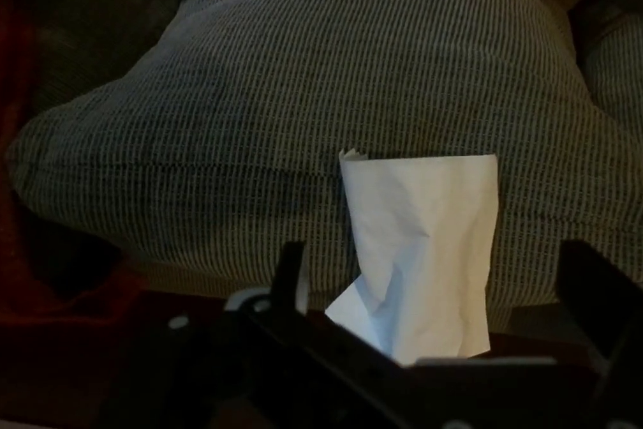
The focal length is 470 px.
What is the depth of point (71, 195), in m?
0.380
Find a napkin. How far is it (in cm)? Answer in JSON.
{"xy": [424, 238], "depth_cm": 33.2}
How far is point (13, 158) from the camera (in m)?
0.388
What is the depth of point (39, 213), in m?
0.391
